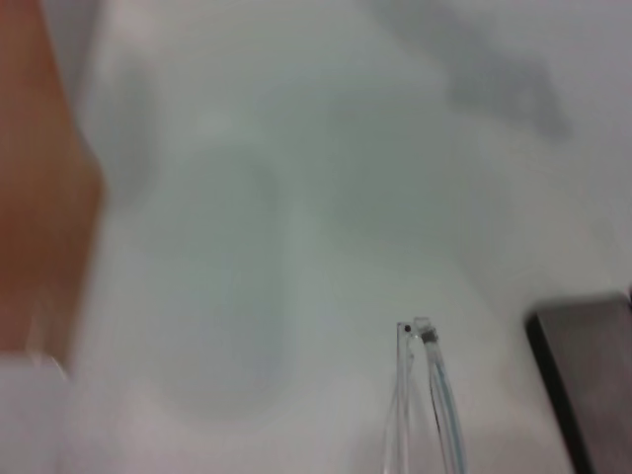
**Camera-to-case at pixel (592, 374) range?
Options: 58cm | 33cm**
33cm

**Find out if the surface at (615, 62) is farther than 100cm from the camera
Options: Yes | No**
No

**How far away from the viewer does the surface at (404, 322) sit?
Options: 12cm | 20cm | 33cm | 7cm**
33cm

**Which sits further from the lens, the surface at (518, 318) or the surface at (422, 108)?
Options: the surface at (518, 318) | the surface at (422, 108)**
the surface at (422, 108)

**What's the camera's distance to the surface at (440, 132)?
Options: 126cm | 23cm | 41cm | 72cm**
41cm

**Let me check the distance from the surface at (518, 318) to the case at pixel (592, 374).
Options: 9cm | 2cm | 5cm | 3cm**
5cm

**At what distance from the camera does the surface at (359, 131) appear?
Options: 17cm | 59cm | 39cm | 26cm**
39cm

